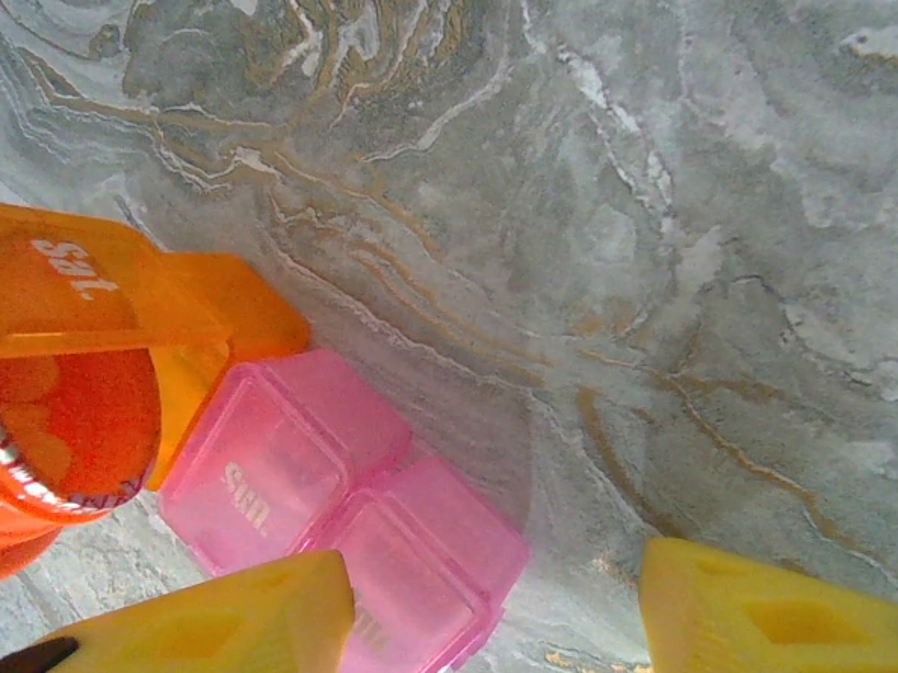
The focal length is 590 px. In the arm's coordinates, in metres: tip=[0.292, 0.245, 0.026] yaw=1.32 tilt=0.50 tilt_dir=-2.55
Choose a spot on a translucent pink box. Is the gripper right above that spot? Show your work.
Translucent pink box: at (291, 466)
Where the gripper would land: (492, 570)
Error right in the image ≈ -0.031 m
Error up in the image ≈ 0.017 m
Image right, in the arm's axes = (cos(yaw), sin(yaw)) = (cos(1.32), sin(1.32)) = (0.248, 0.969)
Image up, in the arm's axes = (-sin(yaw), cos(yaw)) = (-0.969, 0.248)
Move = error right × image right + error up × image up = -0.031 × (0.248, 0.969) + 0.017 × (-0.969, 0.248) = (-0.024, -0.026) m
Target = tip + move = (0.292, 0.245) + (-0.024, -0.026) = (0.268, 0.219) m
Length of the move = √((-0.024)² + (-0.026)²) = 0.035 m
Lined up (within 0.02 m)? 0.035 ≥ 0.02, so no
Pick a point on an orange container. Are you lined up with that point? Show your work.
Orange container: at (123, 331)
Where the gripper would land: (492, 570)
Error right in the image ≈ -0.043 m
Error up in the image ≈ 0.040 m
Image right, in the arm's axes = (cos(yaw), sin(yaw)) = (cos(1.32), sin(1.32)) = (0.248, 0.969)
Image up, in the arm's axes = (-sin(yaw), cos(yaw)) = (-0.969, 0.248)
Move = error right × image right + error up × image up = -0.043 × (0.248, 0.969) + 0.040 × (-0.969, 0.248) = (-0.049, -0.032) m
Target = tip + move = (0.292, 0.245) + (-0.049, -0.032) = (0.243, 0.213) m
Length of the move = √((-0.049)² + (-0.032)²) = 0.059 m
Lined up (within 0.02 m)? 0.059 ≥ 0.02, so no
